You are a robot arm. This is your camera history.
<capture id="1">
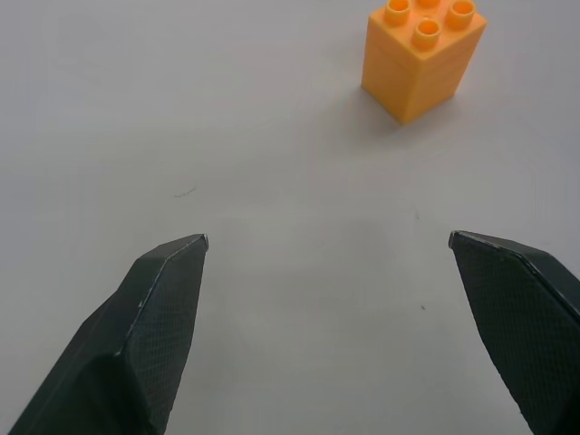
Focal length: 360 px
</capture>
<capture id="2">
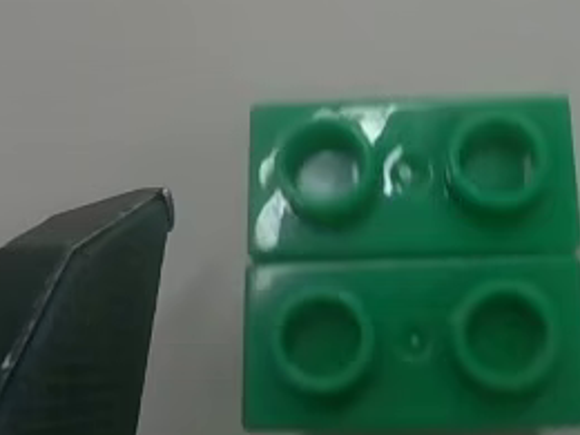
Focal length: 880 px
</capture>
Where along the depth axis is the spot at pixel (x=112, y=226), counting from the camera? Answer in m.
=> about 0.087m
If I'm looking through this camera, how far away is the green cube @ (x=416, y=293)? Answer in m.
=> about 0.090m
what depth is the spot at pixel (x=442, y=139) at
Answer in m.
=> about 0.094m
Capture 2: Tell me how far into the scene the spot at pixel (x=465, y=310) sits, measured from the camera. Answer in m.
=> about 0.087m
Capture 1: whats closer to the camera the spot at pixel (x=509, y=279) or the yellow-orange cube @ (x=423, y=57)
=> the spot at pixel (x=509, y=279)
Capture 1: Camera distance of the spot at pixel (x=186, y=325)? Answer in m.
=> about 0.080m
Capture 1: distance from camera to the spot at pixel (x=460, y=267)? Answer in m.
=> about 0.095m
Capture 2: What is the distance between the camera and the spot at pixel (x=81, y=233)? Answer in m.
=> about 0.083m
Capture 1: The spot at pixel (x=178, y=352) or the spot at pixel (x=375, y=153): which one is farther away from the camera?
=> the spot at pixel (x=375, y=153)
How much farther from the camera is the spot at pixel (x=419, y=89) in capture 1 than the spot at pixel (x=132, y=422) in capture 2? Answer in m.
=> 0.048m
